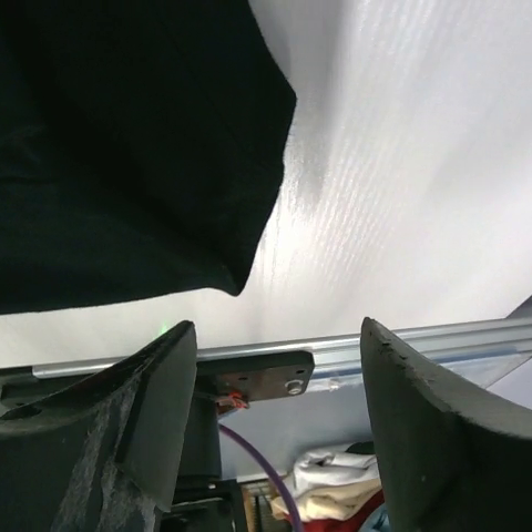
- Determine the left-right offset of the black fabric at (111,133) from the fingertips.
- Left by 4.9 cm
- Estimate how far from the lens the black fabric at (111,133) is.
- Approximately 12.8 cm
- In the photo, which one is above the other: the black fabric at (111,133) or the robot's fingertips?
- The black fabric at (111,133)
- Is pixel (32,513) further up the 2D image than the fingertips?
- No
